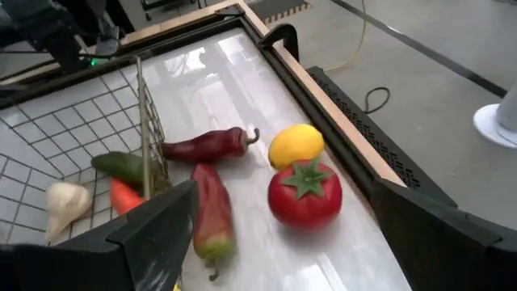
1. Please report the distance between the lens and the lemon at (296, 145).
0.283 m
2. I need the width of the tomato.
0.066 m
3. Let me know the depth of the tomato.
0.226 m
